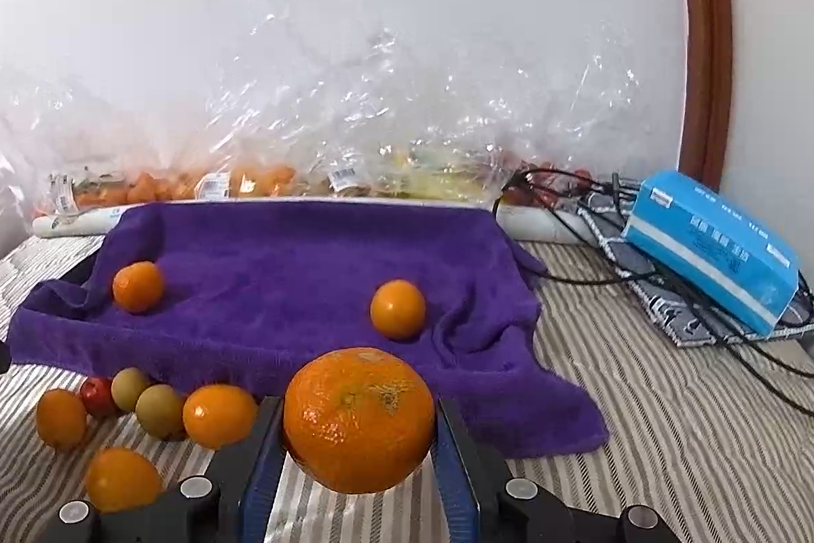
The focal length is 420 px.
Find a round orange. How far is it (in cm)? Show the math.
Pixel: (356, 408)
Edges: (283, 420), (434, 420)
Apparent size = 434 − 283 = 151 px
True size ≈ 4.0 cm
Depth = focal length × true size / apparent size = 420 × 4.0 / 151 = 11.1 cm
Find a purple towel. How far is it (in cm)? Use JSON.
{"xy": [269, 285], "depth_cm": 30.6}
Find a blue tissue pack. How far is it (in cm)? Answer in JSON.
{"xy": [681, 221], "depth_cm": 24.4}
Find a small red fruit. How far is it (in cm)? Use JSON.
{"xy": [96, 396], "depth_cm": 19.4}
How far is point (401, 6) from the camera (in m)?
0.415
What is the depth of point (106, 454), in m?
0.148
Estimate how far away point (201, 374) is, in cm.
19.6
